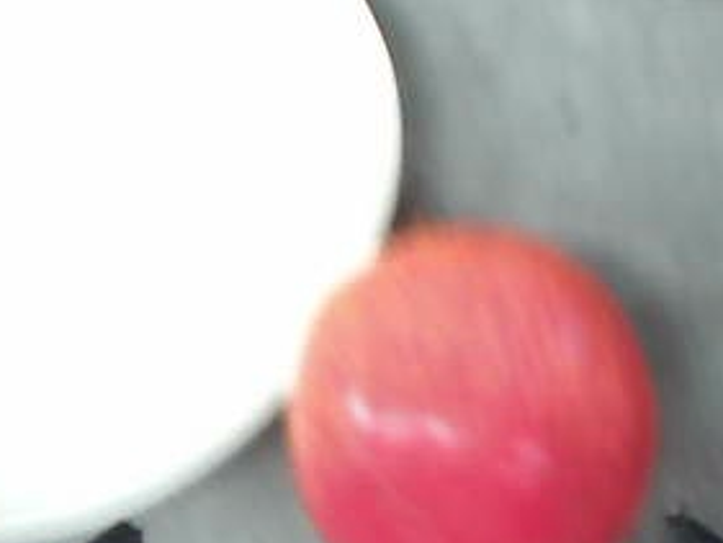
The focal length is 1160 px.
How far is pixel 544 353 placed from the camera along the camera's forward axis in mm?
219

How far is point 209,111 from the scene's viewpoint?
1.163 feet

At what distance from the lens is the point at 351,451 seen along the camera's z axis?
8.78 inches

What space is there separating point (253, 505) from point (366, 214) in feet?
0.261

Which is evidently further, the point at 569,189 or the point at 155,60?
the point at 155,60

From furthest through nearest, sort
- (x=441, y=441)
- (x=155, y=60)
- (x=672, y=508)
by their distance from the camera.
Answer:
(x=155, y=60)
(x=672, y=508)
(x=441, y=441)

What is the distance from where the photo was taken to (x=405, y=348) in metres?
0.223

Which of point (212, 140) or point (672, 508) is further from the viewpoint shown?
point (212, 140)

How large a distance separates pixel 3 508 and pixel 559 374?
160 mm

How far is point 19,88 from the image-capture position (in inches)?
15.15

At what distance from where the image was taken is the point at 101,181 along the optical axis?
1.168 ft

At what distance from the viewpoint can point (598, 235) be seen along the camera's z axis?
29.5cm

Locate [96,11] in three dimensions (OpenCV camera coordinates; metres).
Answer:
(-0.086, -0.085, 0.384)

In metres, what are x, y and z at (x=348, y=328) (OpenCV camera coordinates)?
(-0.003, 0.011, 0.231)

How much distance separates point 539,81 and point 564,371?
0.125 metres

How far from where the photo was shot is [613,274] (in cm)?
28.9

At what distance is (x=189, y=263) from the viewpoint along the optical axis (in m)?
0.333

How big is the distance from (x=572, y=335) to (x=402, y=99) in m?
0.130

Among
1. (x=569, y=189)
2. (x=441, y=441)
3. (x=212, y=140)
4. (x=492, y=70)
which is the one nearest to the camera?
(x=441, y=441)

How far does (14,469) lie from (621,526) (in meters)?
0.171

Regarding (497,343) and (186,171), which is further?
(186,171)

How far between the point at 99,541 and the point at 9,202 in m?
0.262

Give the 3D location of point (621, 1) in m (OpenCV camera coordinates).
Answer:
(0.072, -0.075, 0.322)
